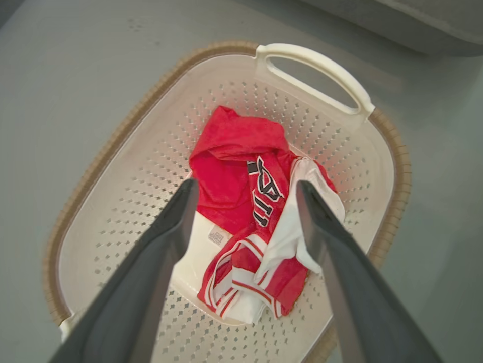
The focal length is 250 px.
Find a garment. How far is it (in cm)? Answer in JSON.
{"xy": [243, 162], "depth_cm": 30.6}
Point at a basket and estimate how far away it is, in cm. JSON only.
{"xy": [227, 76], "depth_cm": 25.0}
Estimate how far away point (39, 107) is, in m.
0.414
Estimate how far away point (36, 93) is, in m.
0.420
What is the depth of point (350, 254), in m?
0.070
